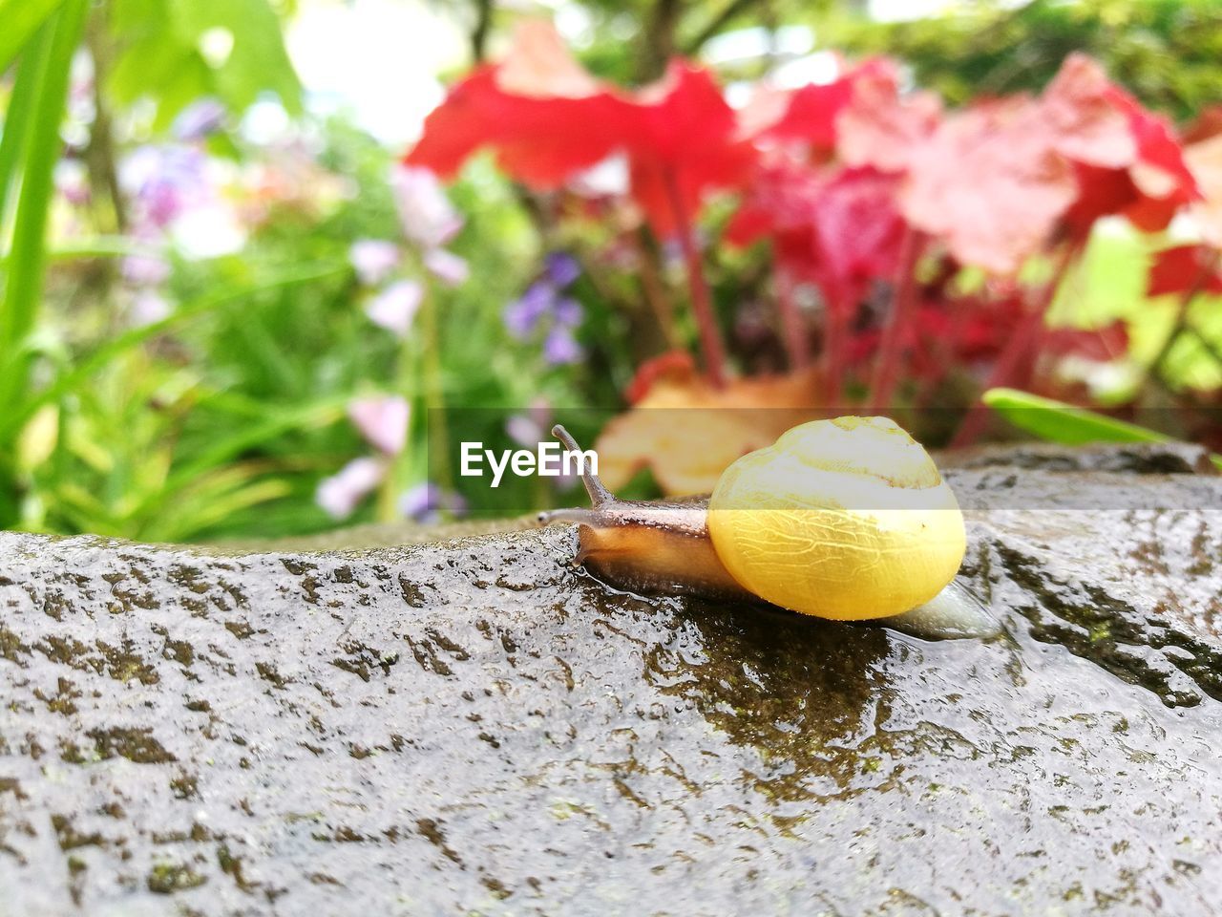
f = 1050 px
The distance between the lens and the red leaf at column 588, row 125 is 209 mm.
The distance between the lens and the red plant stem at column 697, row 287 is 223 mm.
